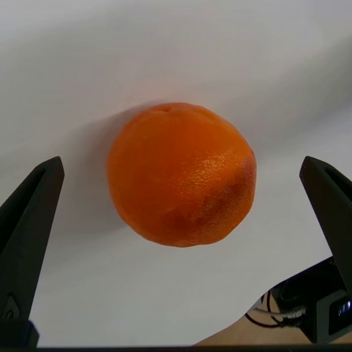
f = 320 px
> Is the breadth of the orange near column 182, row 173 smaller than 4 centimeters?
no
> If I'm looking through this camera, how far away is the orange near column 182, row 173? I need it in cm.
13.3 centimeters
